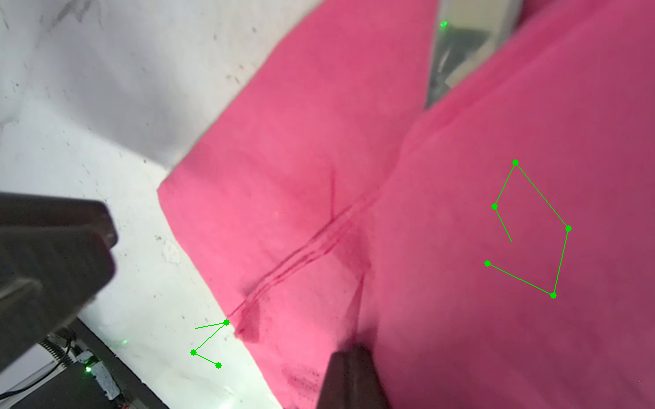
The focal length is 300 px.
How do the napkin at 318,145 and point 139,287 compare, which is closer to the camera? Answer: napkin at 318,145
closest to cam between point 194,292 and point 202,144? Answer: point 202,144
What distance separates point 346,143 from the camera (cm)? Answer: 6.7
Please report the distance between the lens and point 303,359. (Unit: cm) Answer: 11.0
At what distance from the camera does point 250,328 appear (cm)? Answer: 12.3
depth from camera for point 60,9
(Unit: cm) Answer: 12.1
